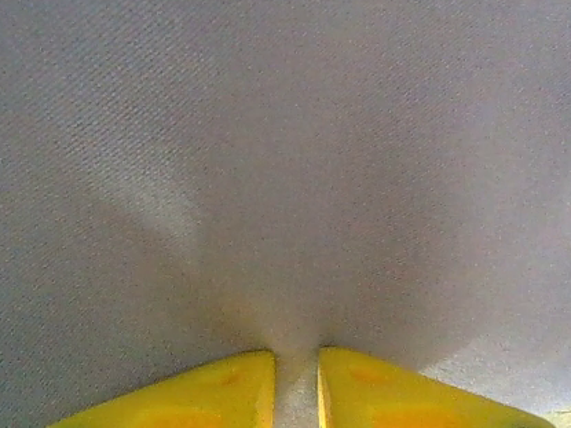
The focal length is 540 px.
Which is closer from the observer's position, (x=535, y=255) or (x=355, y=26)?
(x=355, y=26)

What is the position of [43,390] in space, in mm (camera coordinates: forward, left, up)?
(86, 38, -27)

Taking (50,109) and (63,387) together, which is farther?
(63,387)

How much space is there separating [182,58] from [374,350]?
0.211 ft

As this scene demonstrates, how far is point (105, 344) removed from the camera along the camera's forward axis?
0.280 ft

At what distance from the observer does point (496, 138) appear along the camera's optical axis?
8.7 centimetres

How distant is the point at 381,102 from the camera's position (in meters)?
0.078

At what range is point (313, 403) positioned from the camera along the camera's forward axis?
0.341 ft

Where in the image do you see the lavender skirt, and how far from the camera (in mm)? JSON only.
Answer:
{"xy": [297, 87], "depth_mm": 73}

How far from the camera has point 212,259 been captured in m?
0.083

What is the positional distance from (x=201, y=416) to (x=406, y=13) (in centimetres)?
5.9

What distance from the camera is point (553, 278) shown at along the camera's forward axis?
10.9cm

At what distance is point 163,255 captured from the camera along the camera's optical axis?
81 millimetres

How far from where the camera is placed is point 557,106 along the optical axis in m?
0.086

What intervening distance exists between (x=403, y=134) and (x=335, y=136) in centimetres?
1.1

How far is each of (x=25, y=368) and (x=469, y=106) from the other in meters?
0.079

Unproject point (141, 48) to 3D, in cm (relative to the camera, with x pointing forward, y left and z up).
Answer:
(6.5, 1.8, 2.0)
